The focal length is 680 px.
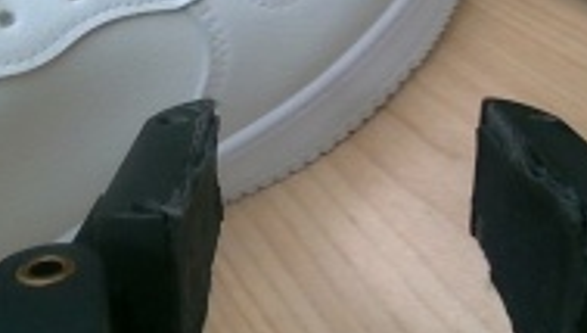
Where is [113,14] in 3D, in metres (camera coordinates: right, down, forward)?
(-0.041, -0.034, 0.150)

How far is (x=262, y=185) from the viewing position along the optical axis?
0.201m

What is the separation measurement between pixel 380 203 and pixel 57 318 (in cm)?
13.5

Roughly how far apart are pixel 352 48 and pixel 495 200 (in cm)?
9.7

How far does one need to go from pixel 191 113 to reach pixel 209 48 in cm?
6.5

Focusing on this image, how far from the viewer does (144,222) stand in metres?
0.073

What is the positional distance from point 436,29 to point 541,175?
0.131 metres

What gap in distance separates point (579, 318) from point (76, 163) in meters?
0.118

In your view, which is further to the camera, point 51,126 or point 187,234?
point 51,126

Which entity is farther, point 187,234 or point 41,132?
point 41,132

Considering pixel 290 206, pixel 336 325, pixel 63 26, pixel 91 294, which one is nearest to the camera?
pixel 91 294

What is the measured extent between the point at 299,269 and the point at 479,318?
0.160 ft

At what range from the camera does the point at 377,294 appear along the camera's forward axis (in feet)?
0.584

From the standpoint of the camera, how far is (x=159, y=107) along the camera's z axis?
0.163 metres

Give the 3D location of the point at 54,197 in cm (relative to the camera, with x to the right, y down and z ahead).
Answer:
(-5.6, 0.7, 16.0)

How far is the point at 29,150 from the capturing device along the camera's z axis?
0.493 ft

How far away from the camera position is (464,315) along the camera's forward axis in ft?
0.556

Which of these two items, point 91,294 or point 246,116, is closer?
point 91,294

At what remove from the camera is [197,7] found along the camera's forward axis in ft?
0.521

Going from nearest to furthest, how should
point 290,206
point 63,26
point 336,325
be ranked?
1. point 63,26
2. point 336,325
3. point 290,206

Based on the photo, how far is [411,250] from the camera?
0.182 meters

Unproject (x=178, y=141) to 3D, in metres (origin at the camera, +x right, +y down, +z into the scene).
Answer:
(-0.015, -0.003, 0.090)

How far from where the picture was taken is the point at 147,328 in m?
0.077
